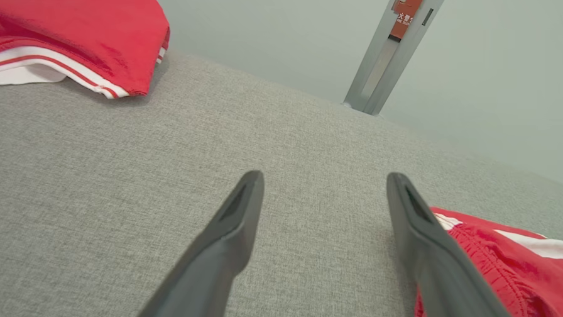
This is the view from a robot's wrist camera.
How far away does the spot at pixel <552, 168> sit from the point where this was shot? Approximately 81.1 centimeters.
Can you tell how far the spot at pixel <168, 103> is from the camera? Looks like 30.2 centimeters.
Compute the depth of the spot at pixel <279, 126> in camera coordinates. About 32.5 centimeters from the camera.
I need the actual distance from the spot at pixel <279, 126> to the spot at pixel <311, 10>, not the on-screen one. About 40.8 centimeters, straight-line.
